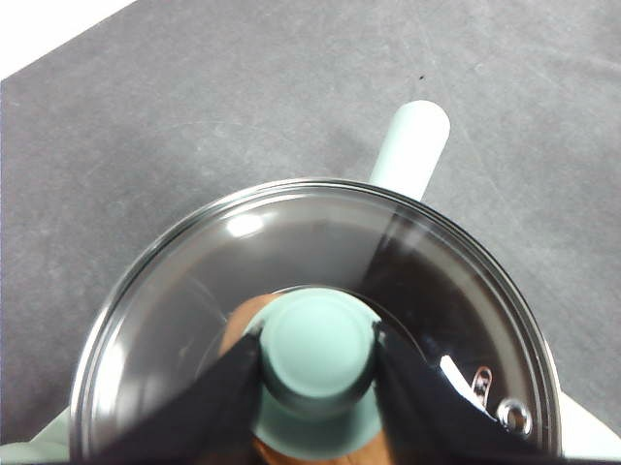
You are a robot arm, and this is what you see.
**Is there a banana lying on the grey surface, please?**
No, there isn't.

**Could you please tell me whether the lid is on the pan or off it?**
The lid is resting on top of the pan.

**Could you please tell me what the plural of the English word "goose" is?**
The plural of "goose" is "geese".

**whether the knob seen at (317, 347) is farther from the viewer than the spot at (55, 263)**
no

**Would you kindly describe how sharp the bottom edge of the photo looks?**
Blurry and smeared.

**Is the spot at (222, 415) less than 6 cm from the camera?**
no

